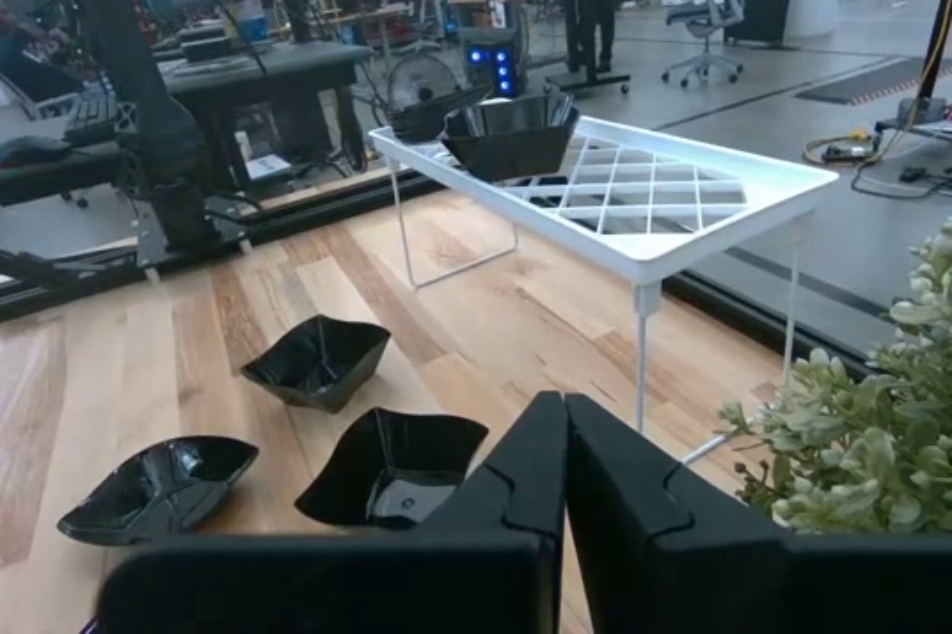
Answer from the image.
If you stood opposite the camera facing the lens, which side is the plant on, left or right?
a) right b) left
b)

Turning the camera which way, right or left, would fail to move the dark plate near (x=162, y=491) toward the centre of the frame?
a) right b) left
a)

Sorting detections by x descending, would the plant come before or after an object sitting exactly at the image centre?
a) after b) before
b)

